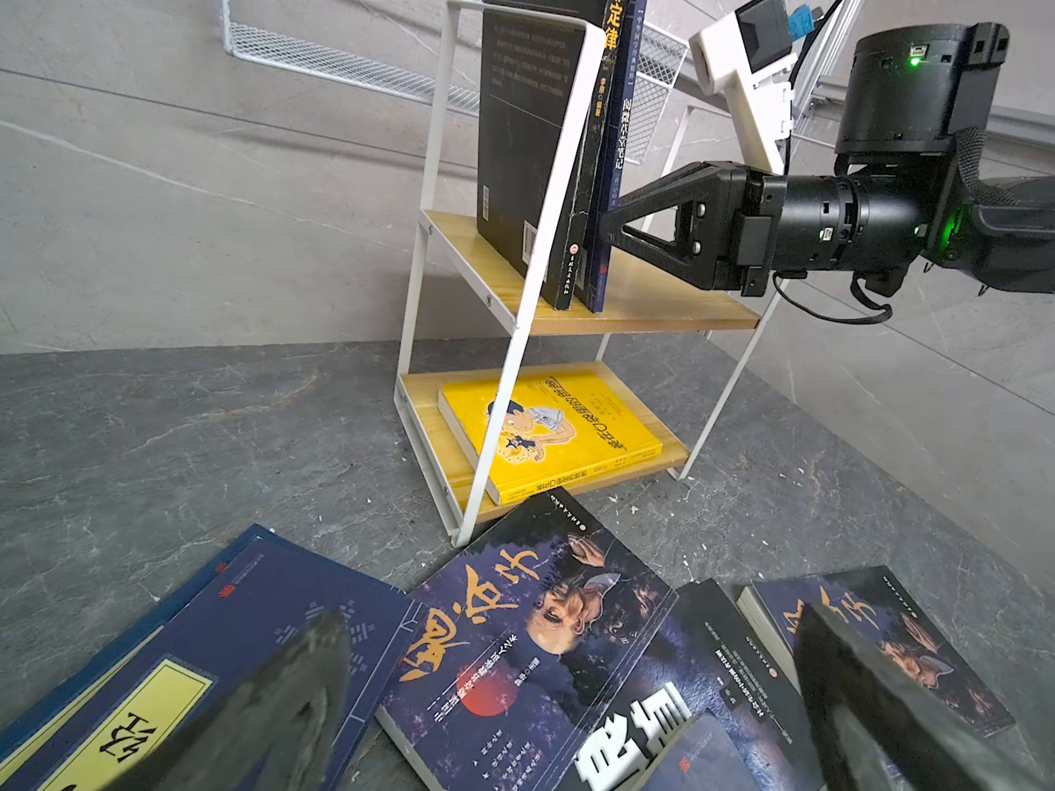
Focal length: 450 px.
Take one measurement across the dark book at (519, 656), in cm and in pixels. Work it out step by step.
Actual span ≈ 14.9 cm
Opposite edges: (418, 588), (603, 713)
Span in pixels = √((603 - 418)² + (713 - 588)²) = 223 px
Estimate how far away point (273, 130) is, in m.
0.449
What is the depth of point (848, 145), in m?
0.274
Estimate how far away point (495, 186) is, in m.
0.360
